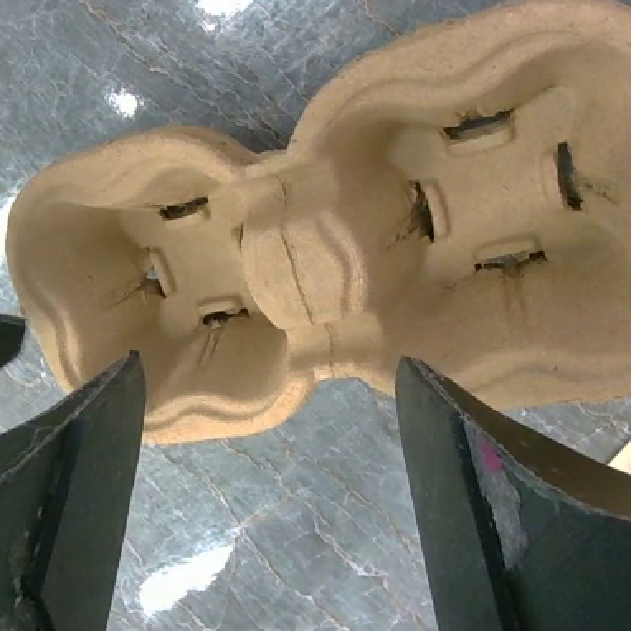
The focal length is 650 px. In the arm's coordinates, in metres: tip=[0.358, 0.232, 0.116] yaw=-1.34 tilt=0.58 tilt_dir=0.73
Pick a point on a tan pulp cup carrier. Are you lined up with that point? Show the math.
Tan pulp cup carrier: pixel (496, 205)
Where the gripper would land: (315, 305)
Error right in the image ≈ 0.048 m
Error up in the image ≈ 0.026 m
Image right, in the arm's axes = (cos(yaw), sin(yaw)) = (cos(-1.34), sin(-1.34)) = (0.229, -0.973)
Image up, in the arm's axes = (-sin(yaw), cos(yaw)) = (0.973, 0.229)
Move = error right · image right + error up · image up = 0.048 · (0.229, -0.973) + 0.026 · (0.973, 0.229) = (0.036, -0.041) m
New position = tip + move = (0.358, 0.232) + (0.036, -0.041) = (0.394, 0.191) m
Distance to move = √(0.036² + (-0.041)²) = 0.055 m
Lined up (within 0.02 m)? 0.055 ≥ 0.02, so no
